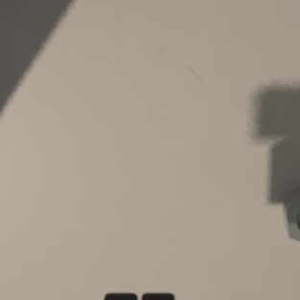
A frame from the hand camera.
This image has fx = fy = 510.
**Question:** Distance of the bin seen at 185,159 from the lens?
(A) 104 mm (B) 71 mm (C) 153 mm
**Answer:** C

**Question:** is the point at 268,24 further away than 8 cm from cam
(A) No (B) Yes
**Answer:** B

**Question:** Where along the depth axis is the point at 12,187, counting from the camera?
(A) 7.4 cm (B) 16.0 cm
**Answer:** B

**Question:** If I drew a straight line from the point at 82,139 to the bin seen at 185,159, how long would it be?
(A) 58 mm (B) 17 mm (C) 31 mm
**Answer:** C

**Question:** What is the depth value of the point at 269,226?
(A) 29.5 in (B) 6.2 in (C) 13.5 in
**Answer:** B

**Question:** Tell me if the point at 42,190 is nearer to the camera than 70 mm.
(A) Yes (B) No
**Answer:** B

